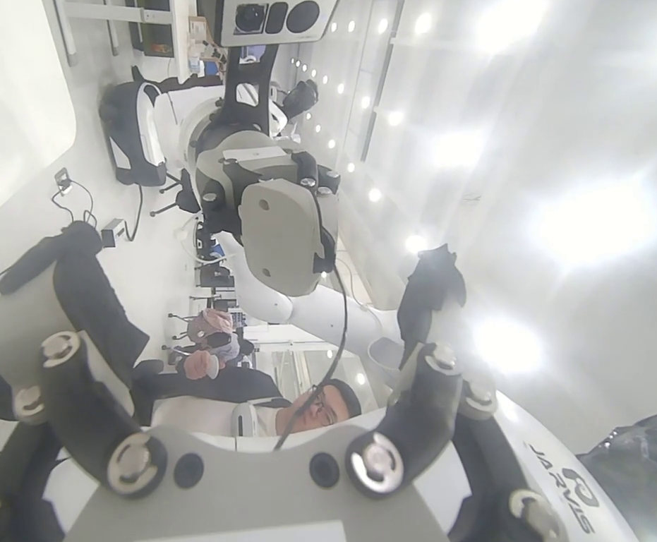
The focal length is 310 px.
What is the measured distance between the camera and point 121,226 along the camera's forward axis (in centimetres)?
196.0

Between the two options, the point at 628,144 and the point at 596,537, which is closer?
the point at 596,537

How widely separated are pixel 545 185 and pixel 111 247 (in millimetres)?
4904

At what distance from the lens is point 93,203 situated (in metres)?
1.628

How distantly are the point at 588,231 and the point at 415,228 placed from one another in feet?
7.420

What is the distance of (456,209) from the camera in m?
5.365

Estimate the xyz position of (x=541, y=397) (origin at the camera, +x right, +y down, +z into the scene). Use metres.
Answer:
(2.551, 1.544, 4.746)

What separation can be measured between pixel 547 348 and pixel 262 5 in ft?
17.442

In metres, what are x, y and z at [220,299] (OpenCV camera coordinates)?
(-1.886, 0.481, 5.159)

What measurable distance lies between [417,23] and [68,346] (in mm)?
7180

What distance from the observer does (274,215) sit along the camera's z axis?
13.8 centimetres

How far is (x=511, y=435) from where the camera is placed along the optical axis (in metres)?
0.410

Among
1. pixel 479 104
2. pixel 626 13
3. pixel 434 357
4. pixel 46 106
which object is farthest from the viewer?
pixel 479 104

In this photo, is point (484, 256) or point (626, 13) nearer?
point (626, 13)

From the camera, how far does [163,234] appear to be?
10.244ft

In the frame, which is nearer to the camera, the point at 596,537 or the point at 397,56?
the point at 596,537

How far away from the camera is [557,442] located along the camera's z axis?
44.3 cm

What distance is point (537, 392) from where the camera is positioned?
15.662ft

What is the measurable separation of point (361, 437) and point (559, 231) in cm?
512.8

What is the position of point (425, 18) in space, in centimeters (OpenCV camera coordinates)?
(157.5, -429.5, 545.5)

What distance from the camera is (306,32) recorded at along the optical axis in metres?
0.168

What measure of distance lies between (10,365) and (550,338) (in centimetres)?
534.0

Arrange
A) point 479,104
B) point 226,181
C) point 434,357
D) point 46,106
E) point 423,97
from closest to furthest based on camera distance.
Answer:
point 434,357
point 226,181
point 46,106
point 479,104
point 423,97
